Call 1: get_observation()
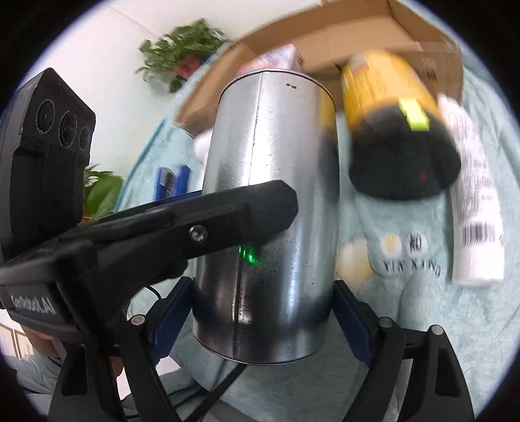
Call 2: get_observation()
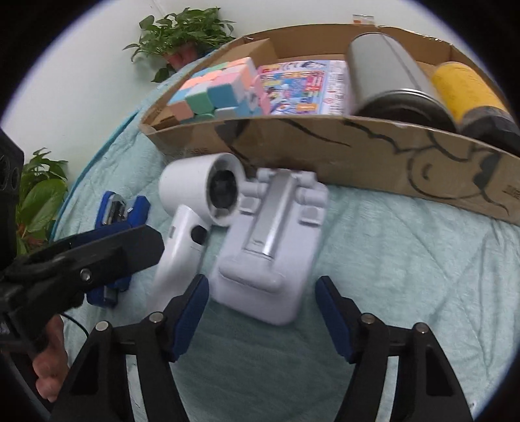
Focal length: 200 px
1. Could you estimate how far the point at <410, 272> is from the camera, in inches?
4.1 inches
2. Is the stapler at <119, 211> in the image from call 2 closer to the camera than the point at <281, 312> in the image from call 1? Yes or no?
no
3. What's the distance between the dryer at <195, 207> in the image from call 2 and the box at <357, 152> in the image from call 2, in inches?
4.6 inches
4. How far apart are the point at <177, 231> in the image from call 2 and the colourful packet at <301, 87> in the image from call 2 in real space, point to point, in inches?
7.3 inches
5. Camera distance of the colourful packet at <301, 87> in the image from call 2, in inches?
6.8 inches
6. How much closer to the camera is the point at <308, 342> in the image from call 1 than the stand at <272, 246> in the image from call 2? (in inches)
1.6 inches
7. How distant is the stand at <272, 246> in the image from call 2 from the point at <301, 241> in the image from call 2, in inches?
0.8 inches
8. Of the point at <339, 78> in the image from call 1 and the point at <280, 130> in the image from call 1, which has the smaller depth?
the point at <280, 130> in the image from call 1
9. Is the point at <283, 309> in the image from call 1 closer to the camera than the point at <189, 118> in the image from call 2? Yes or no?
yes
